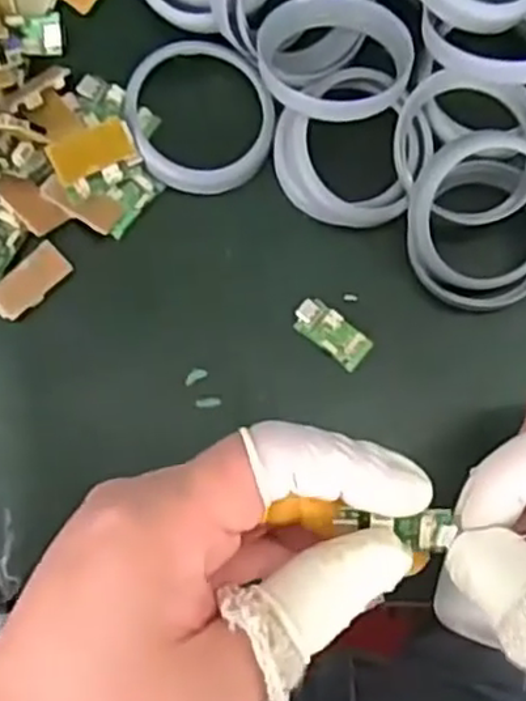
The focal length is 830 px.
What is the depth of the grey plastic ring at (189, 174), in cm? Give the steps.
Endpoints: (199, 40), (199, 195)
Actual span: about 6.2 cm
Span in pixels = 195 - 40 = 155 px
Depth = focal length * actual span / span in pixels = 830 * 6.2 / 155 = 33.2 cm
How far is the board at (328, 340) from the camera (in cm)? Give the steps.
Endpoints: (298, 306), (364, 359)
Actual span: about 3.4 cm
Span in pixels = sqrt((364 - 298)^2 + (359 - 306)^2) = 85 px
Depth = focal length * actual span / span in pixels = 830 * 3.4 / 85 = 33.2 cm
